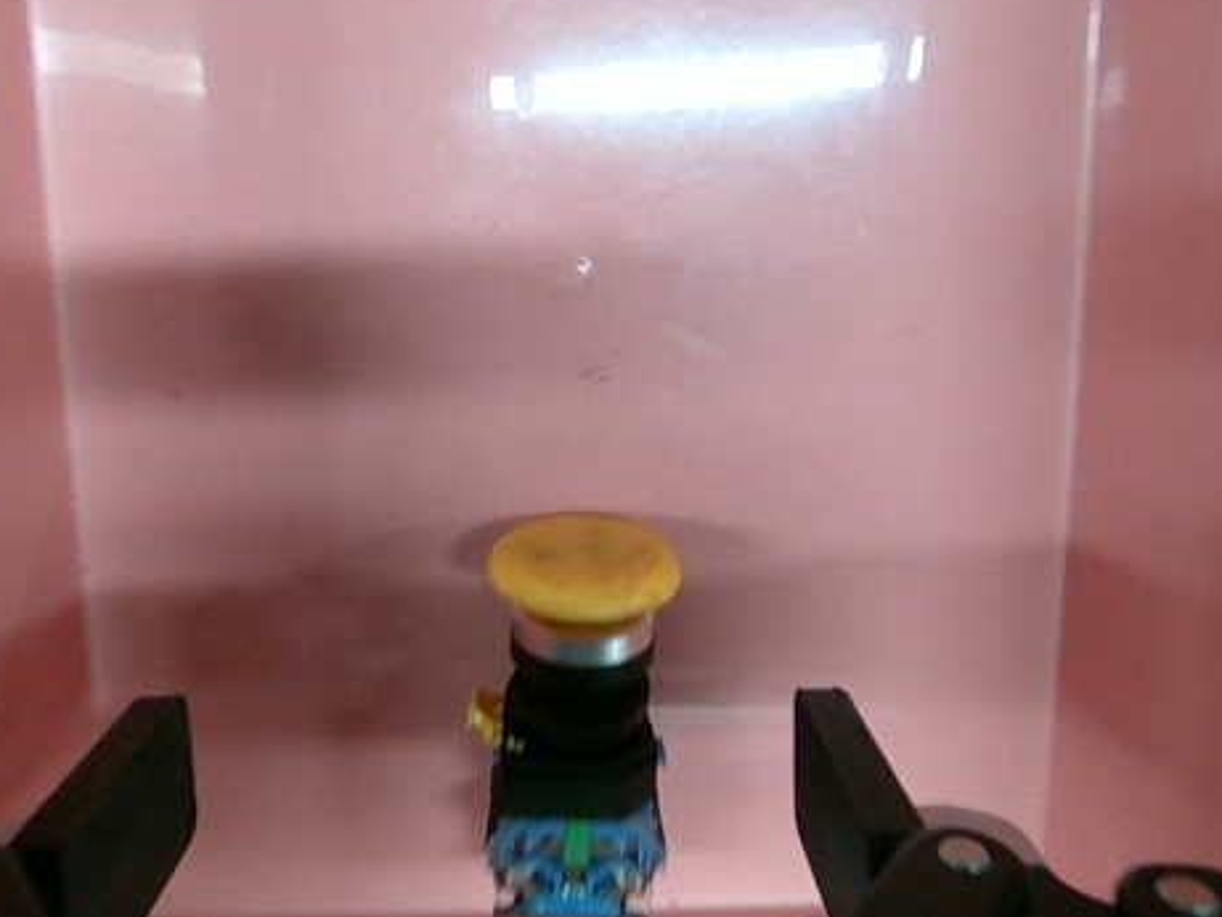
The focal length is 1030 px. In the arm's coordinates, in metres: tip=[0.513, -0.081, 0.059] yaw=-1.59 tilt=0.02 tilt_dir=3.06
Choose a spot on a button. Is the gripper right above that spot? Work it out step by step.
Button: pixel (581, 724)
Where the gripper would land: (505, 623)
Gap right in the picture ≈ 0.014 m
Gap up in the picture ≈ -0.021 m
Picture right, in the arm's axes = (cos(yaw), sin(yaw)) = (cos(-1.59), sin(-1.59)) = (-0.019, -1.000)
Picture up, in the arm's axes = (-sin(yaw), cos(yaw)) = (1.000, -0.019)
Move = gap right · picture right + gap up · picture up = 0.014 · (-0.019, -1.000) + (-0.021) · (1.000, -0.019) = (-0.021, -0.014) m
Target = tip + move = (0.513, -0.081) + (-0.021, -0.014) = (0.492, -0.095) m
Distance to move = √((-0.021)² + (-0.014)²) = 0.025 m
Lined up (within 0.02 m)? 0.025 ≥ 0.02, so no
